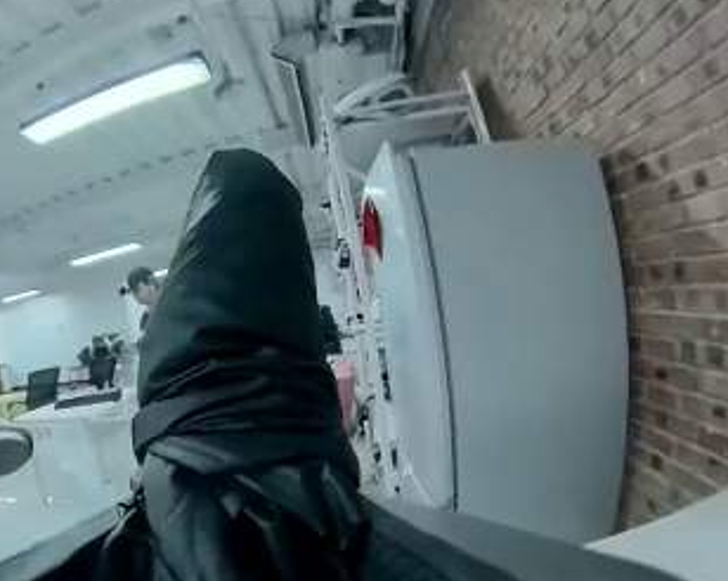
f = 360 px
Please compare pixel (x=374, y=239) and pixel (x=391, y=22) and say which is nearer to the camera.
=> pixel (x=374, y=239)
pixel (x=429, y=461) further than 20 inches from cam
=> yep
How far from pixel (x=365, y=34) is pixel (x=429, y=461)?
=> approx. 82.4 inches
